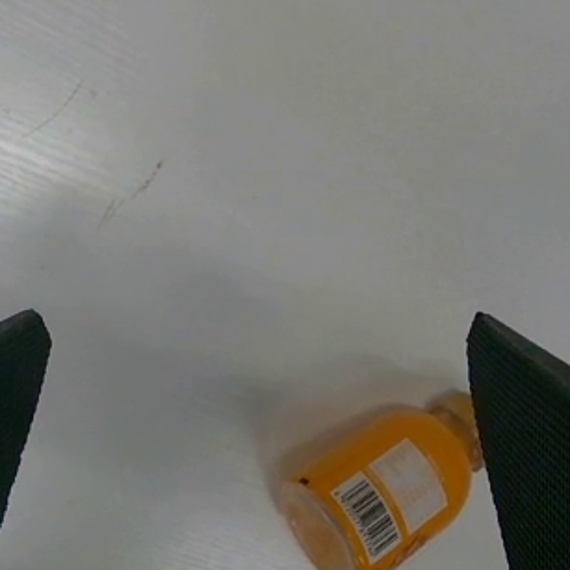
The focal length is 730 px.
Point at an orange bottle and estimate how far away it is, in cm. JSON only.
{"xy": [362, 505], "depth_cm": 33.0}
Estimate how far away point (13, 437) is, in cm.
13.3
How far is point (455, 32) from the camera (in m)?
0.408
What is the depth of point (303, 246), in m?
0.386
